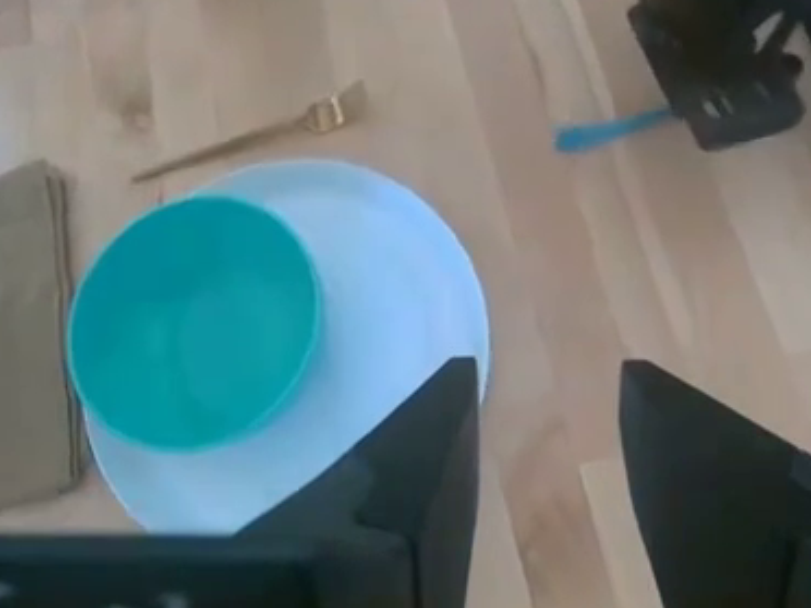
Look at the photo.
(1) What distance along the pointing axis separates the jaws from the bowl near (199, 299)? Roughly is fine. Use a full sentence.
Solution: Counting only the direction the gripper points, the bowl near (199, 299) is ahead of the jaw tips by 34 cm.
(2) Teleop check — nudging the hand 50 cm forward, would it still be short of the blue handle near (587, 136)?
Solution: no
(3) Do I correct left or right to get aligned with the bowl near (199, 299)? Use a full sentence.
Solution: The lateral correction needed for the bowl near (199, 299) is to the left.
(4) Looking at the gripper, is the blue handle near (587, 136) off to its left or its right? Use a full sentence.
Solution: Relative to the end effector, the blue handle near (587, 136) falls on the right.
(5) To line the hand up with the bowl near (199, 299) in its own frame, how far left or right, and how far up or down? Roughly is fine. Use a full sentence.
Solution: To center the bowl near (199, 299) on the tool axis, the gripper moves 19 cm left and 11 cm down.
